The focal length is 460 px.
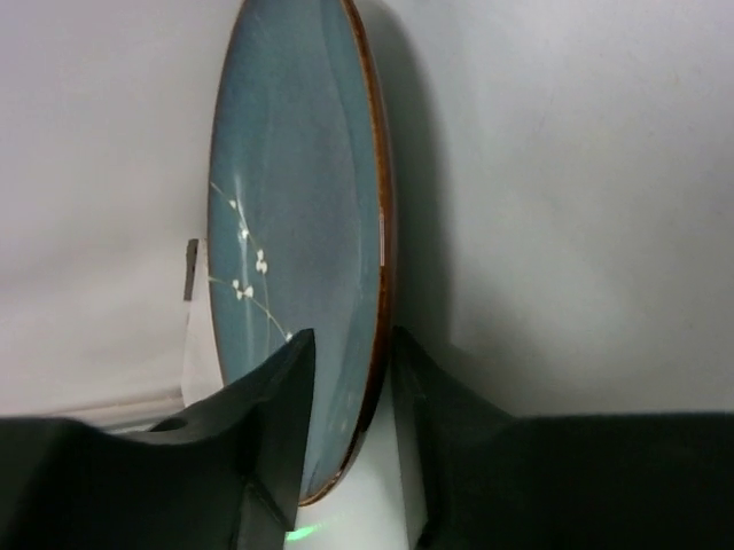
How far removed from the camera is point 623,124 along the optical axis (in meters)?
0.081

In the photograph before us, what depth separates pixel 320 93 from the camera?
17.6cm

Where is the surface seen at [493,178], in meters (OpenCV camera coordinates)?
(0.030, -0.025, 0.111)

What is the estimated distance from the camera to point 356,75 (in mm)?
147

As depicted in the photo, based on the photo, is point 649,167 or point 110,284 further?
point 110,284

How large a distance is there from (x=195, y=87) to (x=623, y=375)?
367 millimetres

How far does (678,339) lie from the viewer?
0.075m

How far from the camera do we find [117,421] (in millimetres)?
597

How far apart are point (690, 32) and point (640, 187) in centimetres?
2.4

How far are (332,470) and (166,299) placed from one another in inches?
16.28

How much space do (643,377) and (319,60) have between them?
0.153 metres

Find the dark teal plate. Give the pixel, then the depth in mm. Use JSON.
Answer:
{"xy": [293, 229], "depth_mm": 211}

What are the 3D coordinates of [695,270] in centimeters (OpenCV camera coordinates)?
(5.2, -0.1, 7.2)

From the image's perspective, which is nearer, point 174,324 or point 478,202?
point 478,202

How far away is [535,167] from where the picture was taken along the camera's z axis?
0.099 meters

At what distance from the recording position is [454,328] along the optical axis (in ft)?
0.412

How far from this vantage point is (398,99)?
0.145 metres

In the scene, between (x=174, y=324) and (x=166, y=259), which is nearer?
(x=166, y=259)
